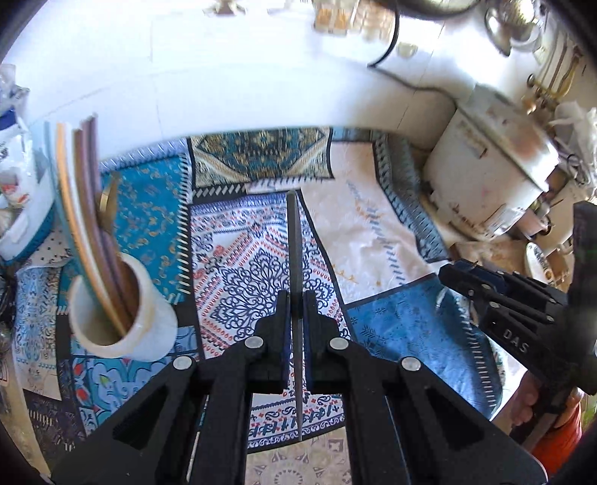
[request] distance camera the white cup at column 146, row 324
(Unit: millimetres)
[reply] 138
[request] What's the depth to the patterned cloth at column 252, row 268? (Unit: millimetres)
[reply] 280
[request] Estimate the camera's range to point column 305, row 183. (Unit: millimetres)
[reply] 369
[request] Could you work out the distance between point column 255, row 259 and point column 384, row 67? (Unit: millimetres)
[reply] 369
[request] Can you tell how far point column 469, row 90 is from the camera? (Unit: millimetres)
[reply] 324
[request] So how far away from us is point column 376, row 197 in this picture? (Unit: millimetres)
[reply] 398
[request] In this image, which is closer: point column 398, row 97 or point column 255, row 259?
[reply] point column 255, row 259
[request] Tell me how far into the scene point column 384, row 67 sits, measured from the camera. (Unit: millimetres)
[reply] 284
